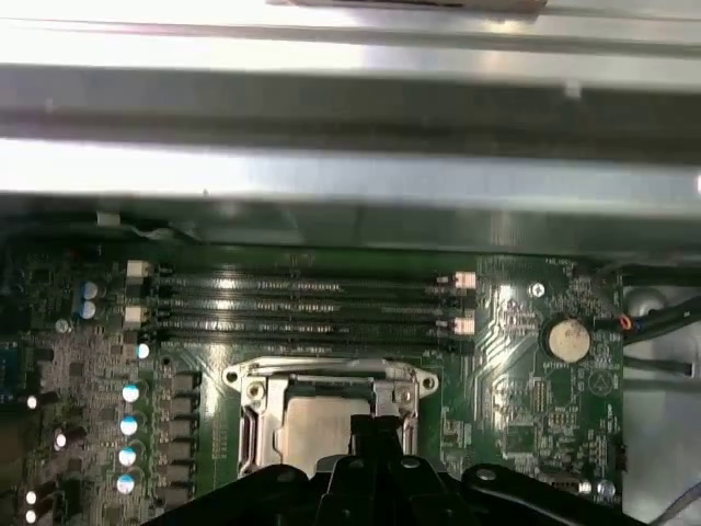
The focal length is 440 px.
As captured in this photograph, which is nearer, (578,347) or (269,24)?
(578,347)

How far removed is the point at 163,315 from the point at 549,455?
0.641 ft

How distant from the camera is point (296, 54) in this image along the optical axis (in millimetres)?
243

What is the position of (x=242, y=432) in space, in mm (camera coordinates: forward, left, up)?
(201, 49, -76)

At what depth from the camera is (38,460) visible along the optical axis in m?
0.202

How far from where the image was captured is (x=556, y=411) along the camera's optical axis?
208 millimetres

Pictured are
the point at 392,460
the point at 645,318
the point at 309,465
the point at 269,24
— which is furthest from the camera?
the point at 269,24

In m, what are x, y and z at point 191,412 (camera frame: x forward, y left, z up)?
(0.203, 0.073, -0.068)

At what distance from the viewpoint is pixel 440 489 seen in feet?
0.325

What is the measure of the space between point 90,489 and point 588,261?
260 millimetres

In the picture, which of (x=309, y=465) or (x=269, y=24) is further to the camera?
(x=269, y=24)

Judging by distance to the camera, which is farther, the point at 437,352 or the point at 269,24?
the point at 269,24

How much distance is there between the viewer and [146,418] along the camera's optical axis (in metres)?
0.204

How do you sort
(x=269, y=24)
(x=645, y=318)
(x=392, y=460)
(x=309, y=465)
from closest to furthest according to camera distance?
(x=392, y=460)
(x=309, y=465)
(x=645, y=318)
(x=269, y=24)

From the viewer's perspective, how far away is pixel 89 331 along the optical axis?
207mm

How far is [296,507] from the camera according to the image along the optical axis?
10.3cm

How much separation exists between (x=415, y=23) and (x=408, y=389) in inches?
7.76

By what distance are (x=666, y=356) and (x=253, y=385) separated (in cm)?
21.4

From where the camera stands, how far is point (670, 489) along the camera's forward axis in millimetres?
221

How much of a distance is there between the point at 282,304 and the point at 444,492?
12.7cm

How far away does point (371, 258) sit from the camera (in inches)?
8.22

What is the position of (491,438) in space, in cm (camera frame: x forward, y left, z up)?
(20.7, -6.9, -8.2)

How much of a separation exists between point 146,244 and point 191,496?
4.73 inches
